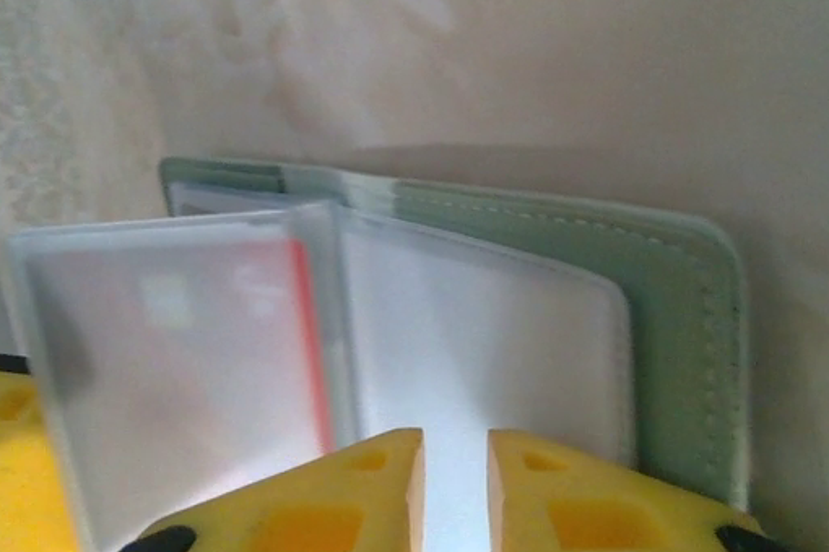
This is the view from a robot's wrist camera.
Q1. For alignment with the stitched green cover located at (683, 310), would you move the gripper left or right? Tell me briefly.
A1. Pretty sure it's right.

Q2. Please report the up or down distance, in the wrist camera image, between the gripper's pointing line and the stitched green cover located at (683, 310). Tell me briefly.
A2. That's 3.1 cm up, gripper frame.

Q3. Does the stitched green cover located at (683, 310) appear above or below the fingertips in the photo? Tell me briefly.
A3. The stitched green cover located at (683, 310) appears above the fingertips in the photo.

